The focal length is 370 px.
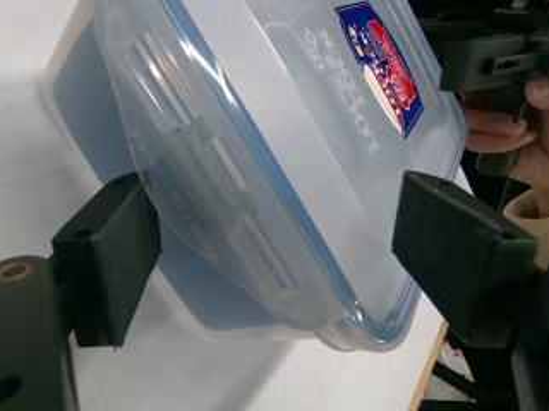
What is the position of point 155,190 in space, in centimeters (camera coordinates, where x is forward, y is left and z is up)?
(8.4, 2.7, 0.3)

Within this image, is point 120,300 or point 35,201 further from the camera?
point 35,201

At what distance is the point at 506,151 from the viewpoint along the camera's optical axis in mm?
268

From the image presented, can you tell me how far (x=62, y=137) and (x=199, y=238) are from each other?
0.066 metres

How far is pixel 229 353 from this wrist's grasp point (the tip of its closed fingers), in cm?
6.3

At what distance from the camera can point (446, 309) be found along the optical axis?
88mm

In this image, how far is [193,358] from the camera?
5.01 inches

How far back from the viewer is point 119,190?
3.24 inches

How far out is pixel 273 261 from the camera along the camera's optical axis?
0.082 metres

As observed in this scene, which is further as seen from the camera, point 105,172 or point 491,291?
point 105,172

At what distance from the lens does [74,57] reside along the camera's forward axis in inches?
3.87

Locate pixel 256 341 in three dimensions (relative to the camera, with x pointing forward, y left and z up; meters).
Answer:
(0.151, 0.008, -0.055)

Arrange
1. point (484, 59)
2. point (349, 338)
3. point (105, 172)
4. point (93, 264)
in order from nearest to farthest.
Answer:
point (93, 264), point (349, 338), point (105, 172), point (484, 59)

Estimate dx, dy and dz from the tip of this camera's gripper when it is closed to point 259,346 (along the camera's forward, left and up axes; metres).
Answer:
(0.039, 0.009, -0.055)

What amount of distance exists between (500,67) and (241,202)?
0.170 meters

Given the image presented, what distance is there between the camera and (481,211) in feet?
0.264

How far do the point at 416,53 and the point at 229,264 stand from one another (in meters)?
0.157

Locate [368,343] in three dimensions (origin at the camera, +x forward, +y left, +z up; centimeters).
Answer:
(9.0, -2.2, -3.3)

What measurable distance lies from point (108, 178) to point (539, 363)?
117 mm

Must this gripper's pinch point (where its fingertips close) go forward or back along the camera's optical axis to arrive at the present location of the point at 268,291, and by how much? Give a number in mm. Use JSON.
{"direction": "back", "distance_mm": 26}

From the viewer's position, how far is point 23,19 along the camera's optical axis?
0.396 ft

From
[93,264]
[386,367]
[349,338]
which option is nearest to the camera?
[93,264]

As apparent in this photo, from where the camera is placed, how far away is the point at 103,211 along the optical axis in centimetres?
7.4

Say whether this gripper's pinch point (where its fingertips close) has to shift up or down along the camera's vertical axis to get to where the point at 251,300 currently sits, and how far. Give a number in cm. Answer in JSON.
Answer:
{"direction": "down", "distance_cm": 2.5}

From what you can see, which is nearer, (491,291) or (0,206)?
(491,291)

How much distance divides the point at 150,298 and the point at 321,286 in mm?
67
